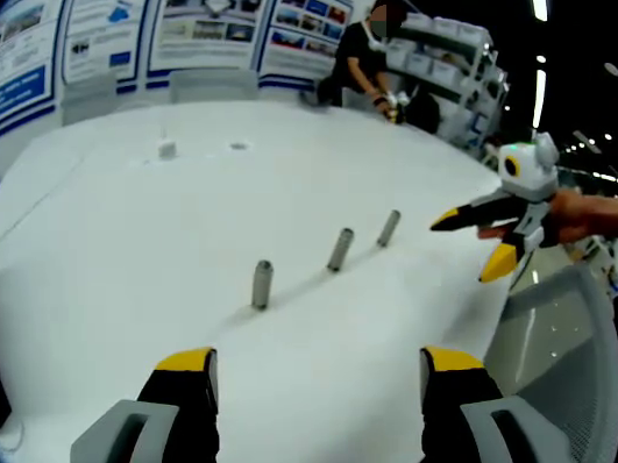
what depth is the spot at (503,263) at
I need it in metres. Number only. 0.171
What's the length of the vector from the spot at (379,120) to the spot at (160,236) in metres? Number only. 1.447
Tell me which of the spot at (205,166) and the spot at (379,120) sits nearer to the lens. spot at (205,166)
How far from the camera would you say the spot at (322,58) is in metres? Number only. 2.206
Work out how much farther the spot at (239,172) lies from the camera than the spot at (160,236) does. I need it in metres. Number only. 0.163
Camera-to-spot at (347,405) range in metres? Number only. 0.167
